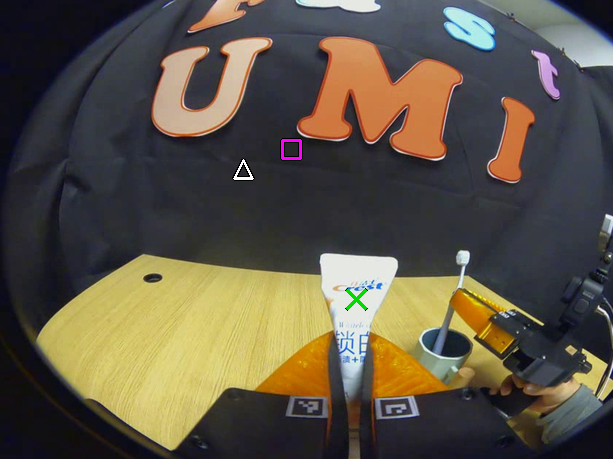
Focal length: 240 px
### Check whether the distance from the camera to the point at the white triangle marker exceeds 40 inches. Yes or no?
No

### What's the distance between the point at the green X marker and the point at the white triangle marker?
About 18.9 inches

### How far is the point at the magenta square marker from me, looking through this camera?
About 19.7 inches

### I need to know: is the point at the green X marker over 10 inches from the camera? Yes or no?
No

